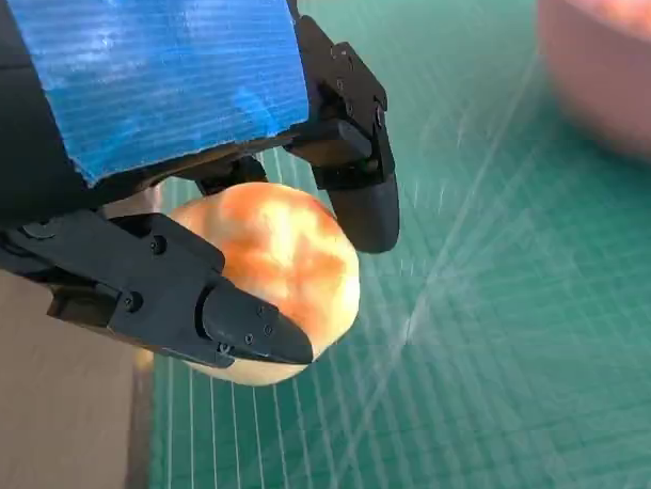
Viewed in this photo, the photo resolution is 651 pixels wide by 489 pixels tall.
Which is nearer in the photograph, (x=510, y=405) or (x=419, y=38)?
(x=510, y=405)

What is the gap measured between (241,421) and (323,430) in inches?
1.42

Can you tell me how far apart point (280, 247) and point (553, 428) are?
0.450 ft

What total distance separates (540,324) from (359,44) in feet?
0.846

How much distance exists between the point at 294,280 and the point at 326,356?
76 millimetres

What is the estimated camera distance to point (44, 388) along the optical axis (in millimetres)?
196

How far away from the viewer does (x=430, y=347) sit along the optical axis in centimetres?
19.5

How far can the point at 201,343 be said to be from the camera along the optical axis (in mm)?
89

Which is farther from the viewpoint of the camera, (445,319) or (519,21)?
(519,21)

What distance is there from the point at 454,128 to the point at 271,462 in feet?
0.738

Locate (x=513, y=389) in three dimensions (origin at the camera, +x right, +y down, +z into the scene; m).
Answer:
(0.082, 0.063, 0.182)

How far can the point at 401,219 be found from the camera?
238 millimetres

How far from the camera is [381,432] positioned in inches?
6.89

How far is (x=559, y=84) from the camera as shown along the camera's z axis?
0.754ft

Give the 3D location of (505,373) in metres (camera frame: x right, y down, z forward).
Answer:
(0.080, 0.057, 0.186)

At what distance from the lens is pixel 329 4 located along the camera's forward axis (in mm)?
382

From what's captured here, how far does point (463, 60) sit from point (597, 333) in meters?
0.222

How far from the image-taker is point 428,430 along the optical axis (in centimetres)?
17.4

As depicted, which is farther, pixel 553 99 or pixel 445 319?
pixel 553 99

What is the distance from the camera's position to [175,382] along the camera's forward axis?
0.193 meters

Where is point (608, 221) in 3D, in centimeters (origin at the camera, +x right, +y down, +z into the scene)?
(15.4, -1.2, 22.8)
